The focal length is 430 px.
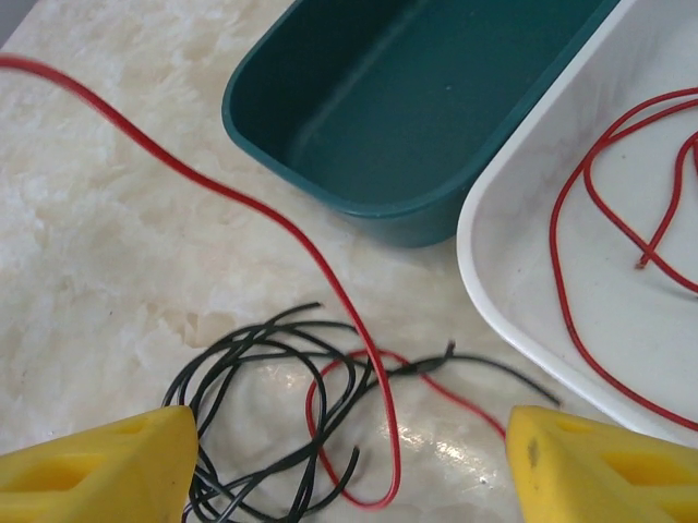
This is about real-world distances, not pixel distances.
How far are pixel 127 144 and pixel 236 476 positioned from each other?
0.295 m

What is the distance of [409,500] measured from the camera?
19.4 centimetres

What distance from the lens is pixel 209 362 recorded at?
25.7 centimetres

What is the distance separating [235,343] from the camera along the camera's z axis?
25.1 cm

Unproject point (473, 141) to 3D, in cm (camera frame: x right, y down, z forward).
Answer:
(7.3, -7.4, 25.2)

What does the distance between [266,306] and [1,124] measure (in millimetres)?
425

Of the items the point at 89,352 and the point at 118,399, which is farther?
the point at 89,352

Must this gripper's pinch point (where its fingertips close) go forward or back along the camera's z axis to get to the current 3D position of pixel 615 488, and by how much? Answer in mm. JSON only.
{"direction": "back", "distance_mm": 33}

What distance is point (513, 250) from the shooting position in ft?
0.704

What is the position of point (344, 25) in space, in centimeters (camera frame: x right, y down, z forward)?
(-0.3, -15.9, 28.2)

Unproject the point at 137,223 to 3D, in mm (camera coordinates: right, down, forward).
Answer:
(-162, -32, 327)

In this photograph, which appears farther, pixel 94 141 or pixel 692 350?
pixel 94 141

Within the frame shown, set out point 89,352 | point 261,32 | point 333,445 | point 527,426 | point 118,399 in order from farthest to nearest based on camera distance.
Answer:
point 261,32, point 89,352, point 118,399, point 333,445, point 527,426

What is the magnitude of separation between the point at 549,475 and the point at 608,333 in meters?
0.140

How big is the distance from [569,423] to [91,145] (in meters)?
0.440

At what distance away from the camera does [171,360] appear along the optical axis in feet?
0.878

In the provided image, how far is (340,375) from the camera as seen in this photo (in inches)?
8.96

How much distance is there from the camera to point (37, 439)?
27.8cm

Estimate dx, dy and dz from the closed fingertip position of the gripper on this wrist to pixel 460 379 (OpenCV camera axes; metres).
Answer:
(0.053, 0.020, 0.113)

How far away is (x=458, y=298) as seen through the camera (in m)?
0.223

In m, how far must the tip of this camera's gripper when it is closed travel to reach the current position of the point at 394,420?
0.124

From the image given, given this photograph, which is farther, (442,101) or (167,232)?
(167,232)

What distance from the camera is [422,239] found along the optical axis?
0.215 meters

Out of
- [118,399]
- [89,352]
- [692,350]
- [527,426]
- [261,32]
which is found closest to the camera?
[527,426]

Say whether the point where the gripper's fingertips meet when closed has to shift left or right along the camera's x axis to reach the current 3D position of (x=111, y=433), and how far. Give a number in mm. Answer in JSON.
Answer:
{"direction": "left", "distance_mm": 43}

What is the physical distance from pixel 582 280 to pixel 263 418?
178 mm

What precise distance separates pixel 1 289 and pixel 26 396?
110 millimetres
